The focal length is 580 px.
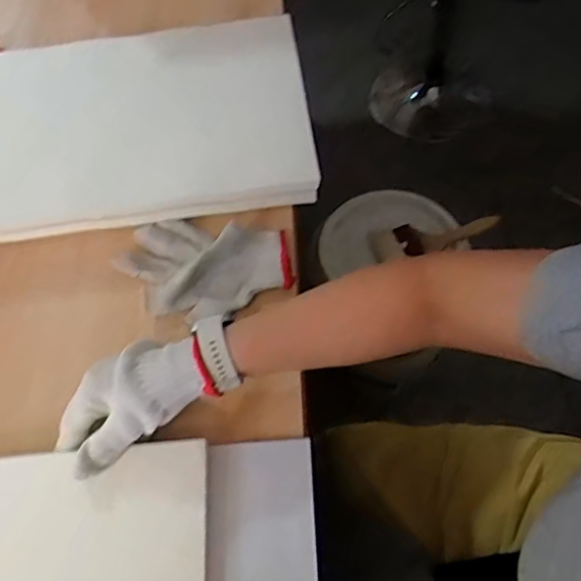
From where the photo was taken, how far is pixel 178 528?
437mm

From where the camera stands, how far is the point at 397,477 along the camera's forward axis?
0.713 metres

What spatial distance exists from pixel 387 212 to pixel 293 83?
0.418 metres

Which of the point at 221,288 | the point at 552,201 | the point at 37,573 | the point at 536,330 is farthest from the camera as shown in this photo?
the point at 552,201

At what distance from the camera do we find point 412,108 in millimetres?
1686

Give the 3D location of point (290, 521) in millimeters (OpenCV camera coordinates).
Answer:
(0, 180, 450)

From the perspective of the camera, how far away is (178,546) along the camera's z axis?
43.2cm

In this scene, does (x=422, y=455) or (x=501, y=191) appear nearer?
(x=422, y=455)

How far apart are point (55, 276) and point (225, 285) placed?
0.170 metres

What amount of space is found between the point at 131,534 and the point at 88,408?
98 mm

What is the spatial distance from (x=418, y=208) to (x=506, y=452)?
0.472 meters

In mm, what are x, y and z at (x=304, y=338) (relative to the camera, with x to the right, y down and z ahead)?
(11, 39, 461)

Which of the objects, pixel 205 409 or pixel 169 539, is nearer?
pixel 169 539

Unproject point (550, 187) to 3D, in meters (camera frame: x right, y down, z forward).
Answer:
(0.735, -0.292, 1.614)

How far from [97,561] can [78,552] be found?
0.015 m

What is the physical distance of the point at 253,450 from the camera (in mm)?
474

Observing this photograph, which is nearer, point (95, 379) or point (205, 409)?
point (95, 379)

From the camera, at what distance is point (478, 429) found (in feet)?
2.289

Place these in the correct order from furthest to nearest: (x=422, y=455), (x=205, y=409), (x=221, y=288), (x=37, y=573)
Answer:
(x=422, y=455), (x=221, y=288), (x=205, y=409), (x=37, y=573)

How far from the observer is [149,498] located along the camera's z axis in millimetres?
442

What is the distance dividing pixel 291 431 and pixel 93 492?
160 mm

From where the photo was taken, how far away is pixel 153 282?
1.841 feet

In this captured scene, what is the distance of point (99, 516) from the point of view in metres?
0.434
